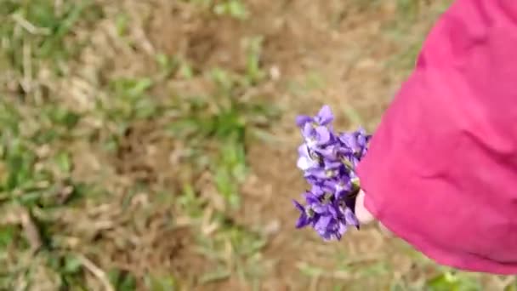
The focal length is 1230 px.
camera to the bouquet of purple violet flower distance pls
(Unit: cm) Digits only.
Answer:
68.8
